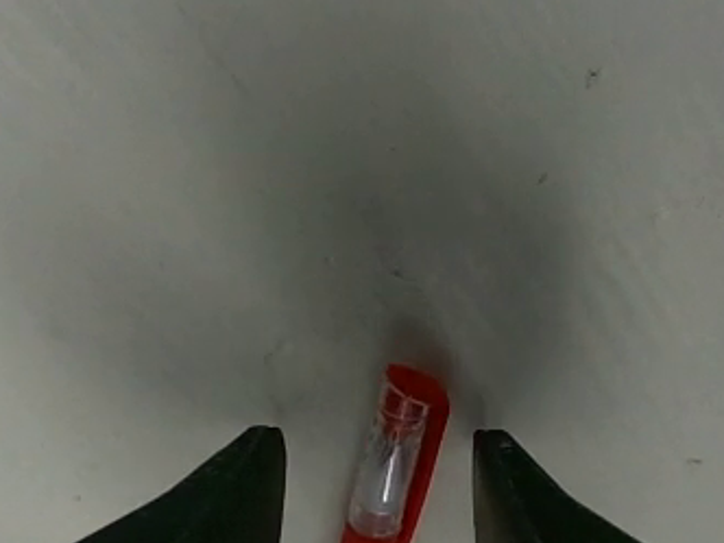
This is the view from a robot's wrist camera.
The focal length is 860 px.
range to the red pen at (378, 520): 16 centimeters.
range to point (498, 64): 12 centimeters.
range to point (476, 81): 12 centimeters.
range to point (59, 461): 16 centimeters.
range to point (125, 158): 13 centimeters.
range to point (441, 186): 13 centimeters.
